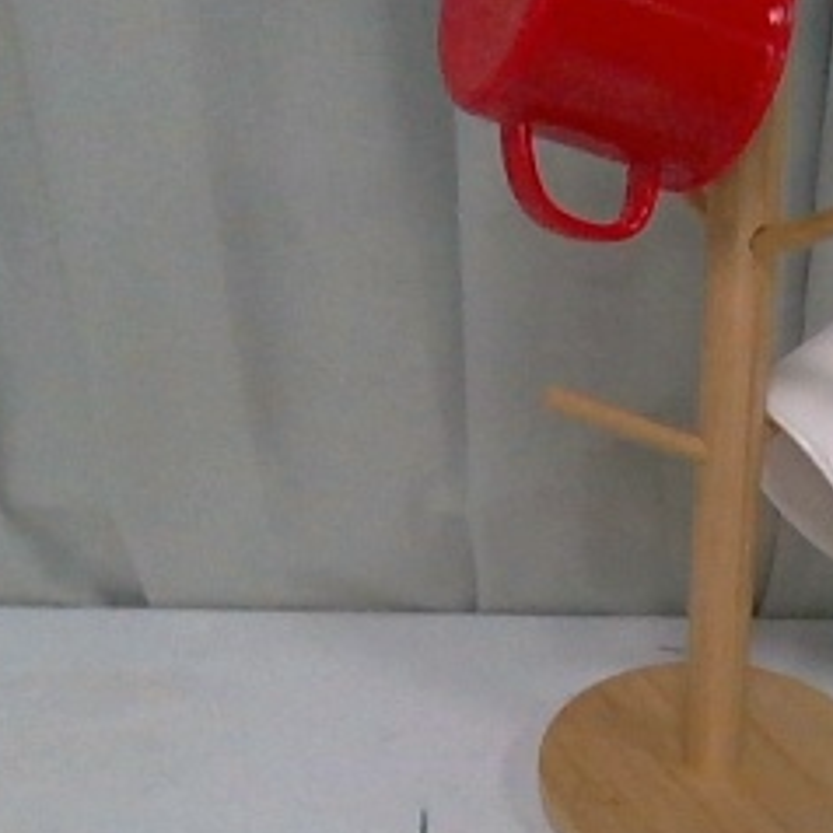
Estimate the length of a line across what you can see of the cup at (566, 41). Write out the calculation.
Physical span: about 9.0 cm
Edge pixels: (443, 4), (767, 104)
Span in pixels = sqrt((767 - 443)^2 + (104 - 4)^2) = 339 px
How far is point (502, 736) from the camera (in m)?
0.544
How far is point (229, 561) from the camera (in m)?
0.592
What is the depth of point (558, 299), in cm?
50.3
